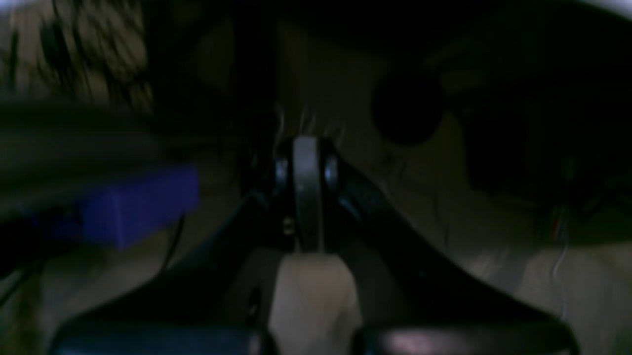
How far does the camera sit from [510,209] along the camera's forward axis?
65.3 cm

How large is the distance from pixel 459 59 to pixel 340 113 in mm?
284

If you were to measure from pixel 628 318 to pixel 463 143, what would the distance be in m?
0.742

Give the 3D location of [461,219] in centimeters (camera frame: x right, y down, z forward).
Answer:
(34.6, 10.0, 64.5)

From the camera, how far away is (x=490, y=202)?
0.645 m

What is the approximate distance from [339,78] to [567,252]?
72.8cm

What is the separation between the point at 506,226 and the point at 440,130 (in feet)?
0.976

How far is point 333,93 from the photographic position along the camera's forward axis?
1.861ft

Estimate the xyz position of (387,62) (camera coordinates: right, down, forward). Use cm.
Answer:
(15.0, -24.4, 57.1)

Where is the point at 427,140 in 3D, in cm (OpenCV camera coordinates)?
(24.7, -8.3, 60.6)

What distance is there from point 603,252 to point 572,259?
91 mm

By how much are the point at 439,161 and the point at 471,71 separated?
8.11 inches

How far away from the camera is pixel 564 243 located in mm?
683

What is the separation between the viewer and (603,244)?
0.693 m

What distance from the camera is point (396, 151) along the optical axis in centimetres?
60.3

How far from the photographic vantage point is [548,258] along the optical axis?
684 mm

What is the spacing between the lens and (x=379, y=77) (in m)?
0.572

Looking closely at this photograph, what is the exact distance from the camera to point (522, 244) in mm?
671
